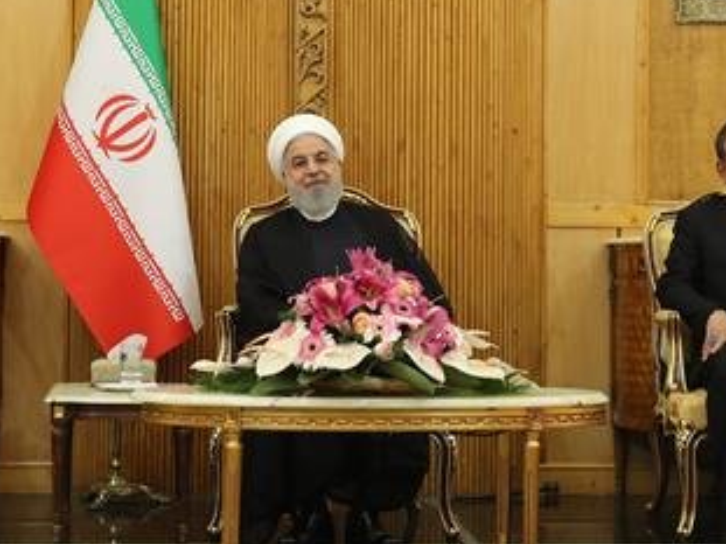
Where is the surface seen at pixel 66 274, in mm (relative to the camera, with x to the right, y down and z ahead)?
(-1059, 8, 6399)

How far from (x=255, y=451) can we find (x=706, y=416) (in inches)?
55.6

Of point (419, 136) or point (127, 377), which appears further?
point (419, 136)

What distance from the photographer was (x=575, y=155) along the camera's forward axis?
6.91 m

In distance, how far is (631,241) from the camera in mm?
6669

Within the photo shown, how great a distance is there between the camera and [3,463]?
6.75m

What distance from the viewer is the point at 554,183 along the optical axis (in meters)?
6.91

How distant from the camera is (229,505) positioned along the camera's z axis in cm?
451

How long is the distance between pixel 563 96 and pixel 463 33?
46 cm

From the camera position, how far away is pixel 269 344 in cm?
470

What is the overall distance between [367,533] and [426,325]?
100 cm

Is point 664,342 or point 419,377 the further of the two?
point 664,342

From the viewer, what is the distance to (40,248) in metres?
6.46

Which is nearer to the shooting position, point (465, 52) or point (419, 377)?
point (419, 377)

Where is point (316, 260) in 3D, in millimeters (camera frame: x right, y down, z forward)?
(-154, -38, 5904)

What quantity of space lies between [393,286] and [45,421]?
8.19 ft

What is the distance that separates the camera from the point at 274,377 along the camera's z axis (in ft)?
15.3

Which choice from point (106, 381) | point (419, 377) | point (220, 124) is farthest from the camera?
point (220, 124)

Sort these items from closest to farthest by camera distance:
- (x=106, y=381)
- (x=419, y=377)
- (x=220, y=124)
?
1. (x=419, y=377)
2. (x=106, y=381)
3. (x=220, y=124)

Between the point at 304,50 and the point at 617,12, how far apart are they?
1.22 m

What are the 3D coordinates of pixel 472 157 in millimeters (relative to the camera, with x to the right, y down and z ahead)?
(417, -435, 6840)

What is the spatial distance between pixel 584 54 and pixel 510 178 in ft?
1.84

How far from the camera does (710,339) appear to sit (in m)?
5.65
